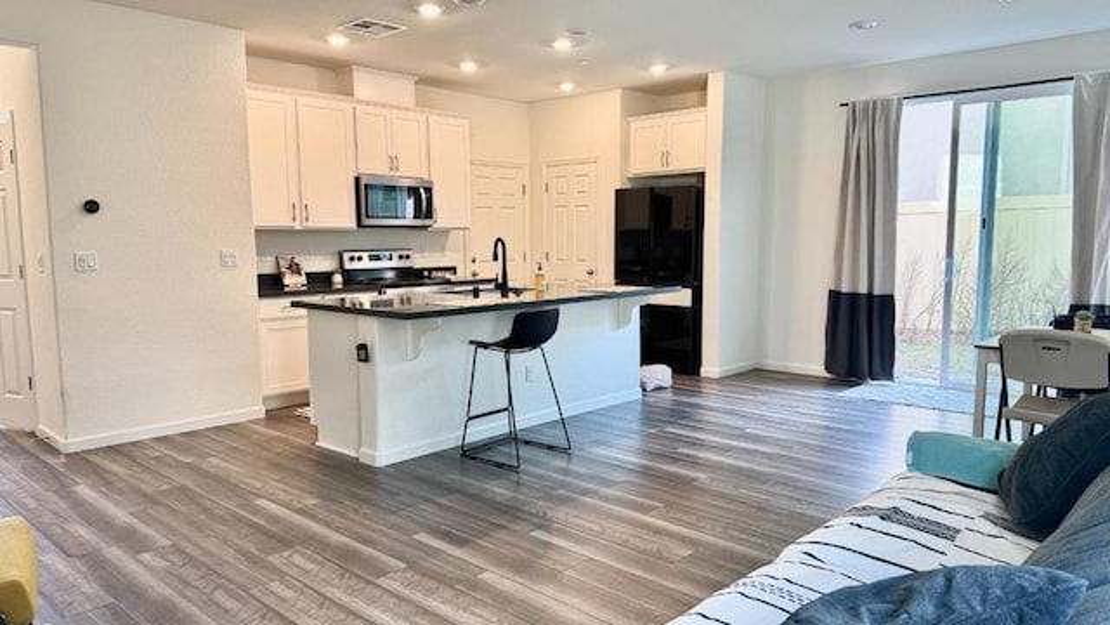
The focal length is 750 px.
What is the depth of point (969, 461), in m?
2.480
